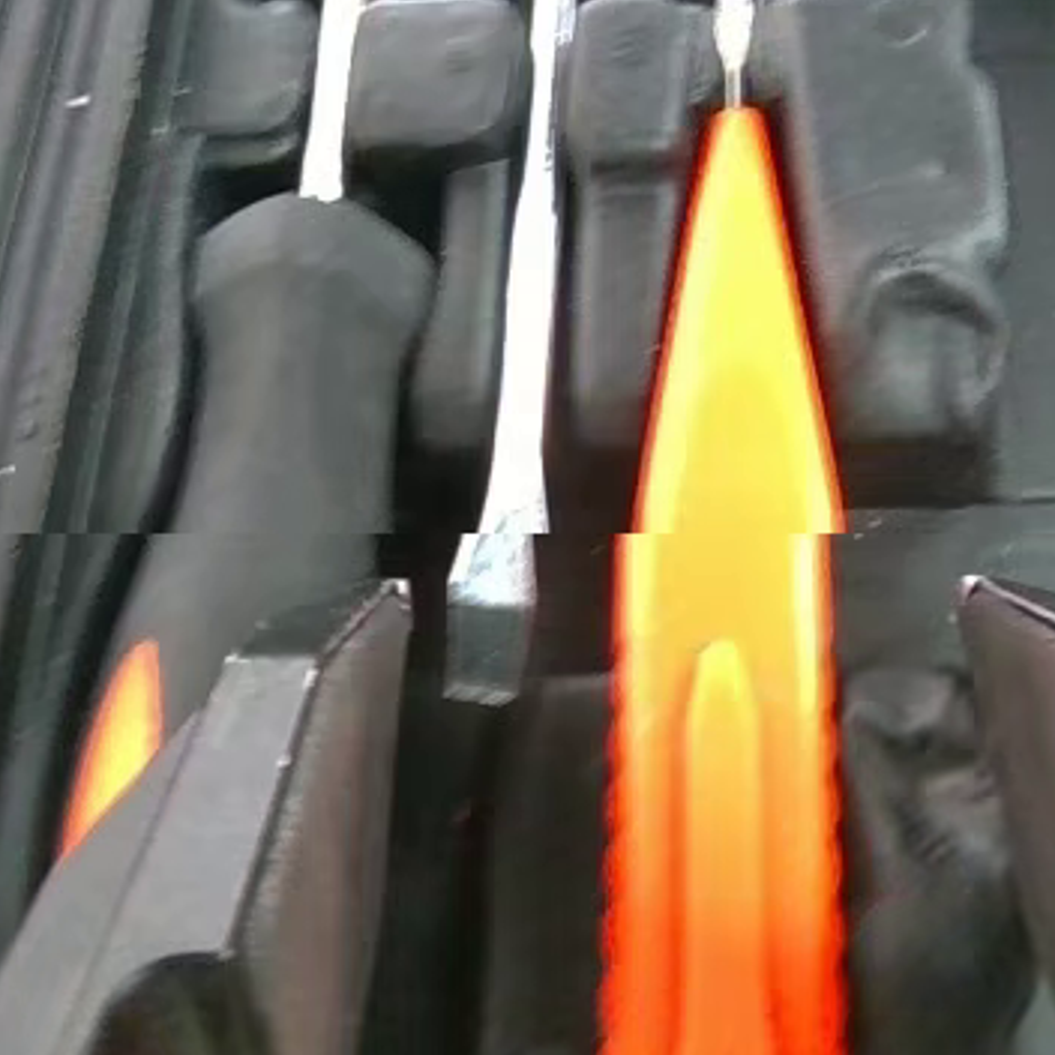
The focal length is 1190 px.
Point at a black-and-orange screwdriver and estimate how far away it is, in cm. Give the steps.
Position in the image: (313, 289)
Edge pixels: (195, 338), (399, 386)
Apparent span = √((399 - 195)² + (386 - 338)²) = 210 px
Physical span ≈ 2.0 cm
Depth = focal length × physical span / apparent span = 1190 × 2.0 / 210 = 11.3 cm
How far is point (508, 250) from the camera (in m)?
0.117
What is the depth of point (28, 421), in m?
0.107
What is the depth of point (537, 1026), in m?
0.094
